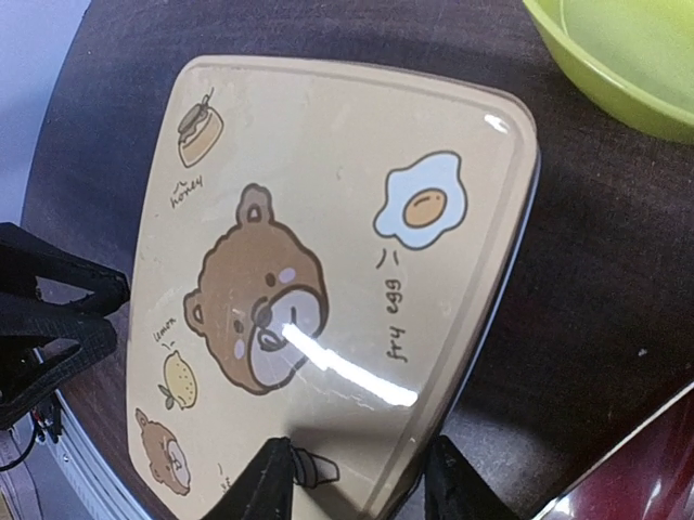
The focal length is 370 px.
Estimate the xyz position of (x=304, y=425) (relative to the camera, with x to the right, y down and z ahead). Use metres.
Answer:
(-0.012, 0.043, 0.087)

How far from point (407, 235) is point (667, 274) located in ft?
0.33

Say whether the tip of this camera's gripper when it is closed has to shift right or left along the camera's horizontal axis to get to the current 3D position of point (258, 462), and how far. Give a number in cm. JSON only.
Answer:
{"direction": "left", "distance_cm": 2.4}

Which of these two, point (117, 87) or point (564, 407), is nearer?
point (564, 407)

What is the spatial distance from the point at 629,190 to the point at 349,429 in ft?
0.39

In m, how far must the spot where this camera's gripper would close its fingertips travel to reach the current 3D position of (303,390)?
0.03

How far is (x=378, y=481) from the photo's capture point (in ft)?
0.25

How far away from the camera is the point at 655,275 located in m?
0.10

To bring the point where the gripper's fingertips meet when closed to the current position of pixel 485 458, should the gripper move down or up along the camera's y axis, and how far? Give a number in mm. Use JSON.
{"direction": "down", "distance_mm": 23}

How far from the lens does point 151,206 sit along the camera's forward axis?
114 millimetres

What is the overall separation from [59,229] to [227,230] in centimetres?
33.3

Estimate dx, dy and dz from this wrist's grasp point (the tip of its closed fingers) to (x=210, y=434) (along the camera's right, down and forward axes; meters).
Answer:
(-0.049, 0.005, 0.015)

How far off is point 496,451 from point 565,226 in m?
0.09

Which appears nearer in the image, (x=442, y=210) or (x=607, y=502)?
(x=442, y=210)

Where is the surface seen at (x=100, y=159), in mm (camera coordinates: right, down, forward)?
(-216, -84, 256)

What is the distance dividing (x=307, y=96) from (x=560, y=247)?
3.77 inches

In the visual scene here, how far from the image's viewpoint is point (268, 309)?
93 millimetres

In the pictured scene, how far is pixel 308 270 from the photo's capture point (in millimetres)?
87

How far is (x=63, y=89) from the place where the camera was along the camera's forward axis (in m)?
0.34

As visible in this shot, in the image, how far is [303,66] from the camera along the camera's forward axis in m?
0.09

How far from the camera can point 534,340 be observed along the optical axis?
11.7 cm

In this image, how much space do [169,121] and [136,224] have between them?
143 mm

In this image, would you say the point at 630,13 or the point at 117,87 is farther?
the point at 117,87

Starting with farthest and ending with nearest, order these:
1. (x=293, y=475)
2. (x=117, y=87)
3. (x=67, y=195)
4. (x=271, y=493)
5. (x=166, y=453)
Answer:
(x=67, y=195) > (x=117, y=87) > (x=166, y=453) > (x=293, y=475) > (x=271, y=493)

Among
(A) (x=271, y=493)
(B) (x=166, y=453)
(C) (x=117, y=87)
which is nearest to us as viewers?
(A) (x=271, y=493)

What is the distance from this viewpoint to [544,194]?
0.384 ft

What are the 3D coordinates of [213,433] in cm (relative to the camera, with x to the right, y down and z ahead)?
(-4.6, 5.9, 10.7)
